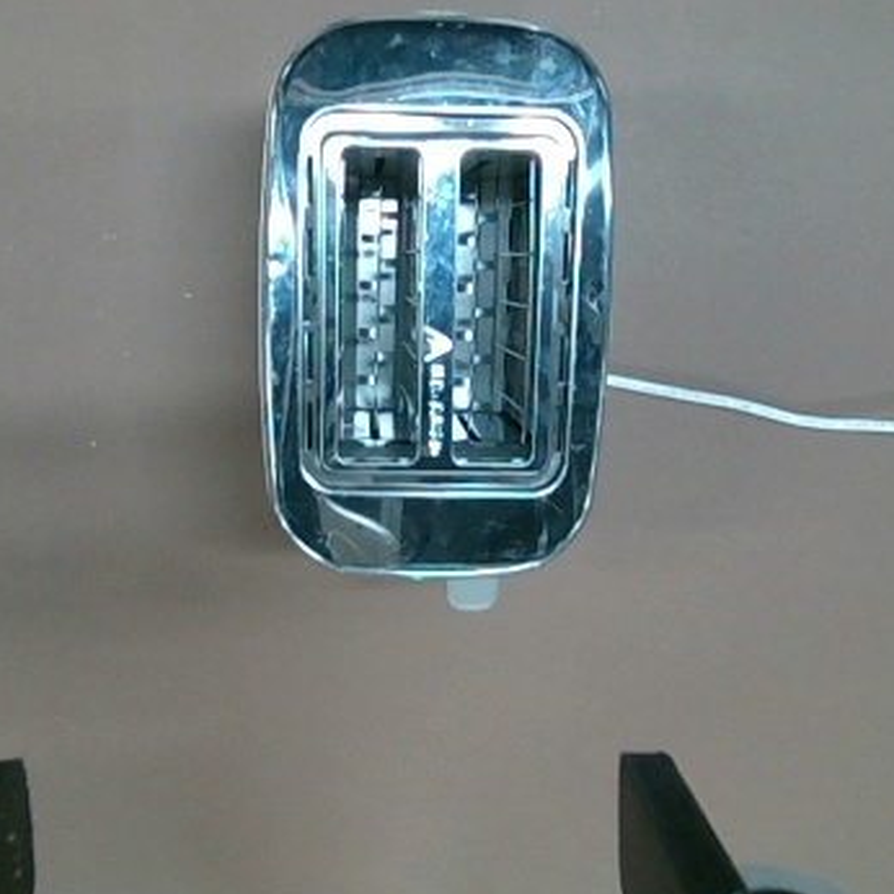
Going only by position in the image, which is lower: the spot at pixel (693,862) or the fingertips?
the spot at pixel (693,862)
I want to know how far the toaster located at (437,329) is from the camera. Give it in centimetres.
44.2
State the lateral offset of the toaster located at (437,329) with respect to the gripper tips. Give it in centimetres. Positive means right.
3.4
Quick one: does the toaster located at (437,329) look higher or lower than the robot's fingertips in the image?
higher
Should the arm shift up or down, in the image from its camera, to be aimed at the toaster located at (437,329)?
up
